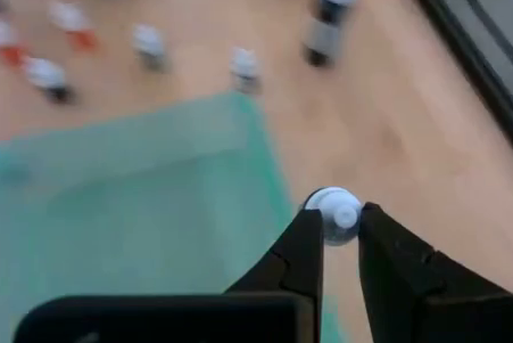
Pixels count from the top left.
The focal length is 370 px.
The white cap near [44, 73] to the small bottle near [148, 40], how far? Round it.

9 centimetres

Would the small bottle near [148, 40] go between two walls 1 centimetre apart? Answer yes or no.

No

What's your best estimate of how long the small bottle near [148, 40] is? Round it.

4 centimetres

